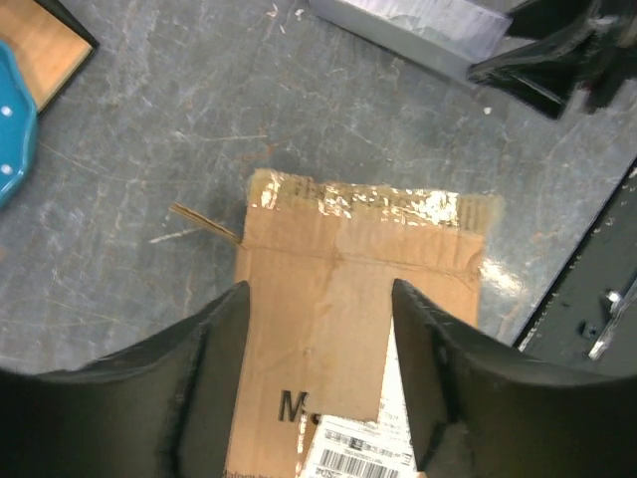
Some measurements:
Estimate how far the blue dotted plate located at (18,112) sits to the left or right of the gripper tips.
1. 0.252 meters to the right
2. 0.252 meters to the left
2. 0.252 meters to the left
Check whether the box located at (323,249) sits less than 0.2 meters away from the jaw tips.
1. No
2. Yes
2. Yes
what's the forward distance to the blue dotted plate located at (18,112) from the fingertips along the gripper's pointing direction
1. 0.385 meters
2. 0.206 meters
2. 0.206 meters
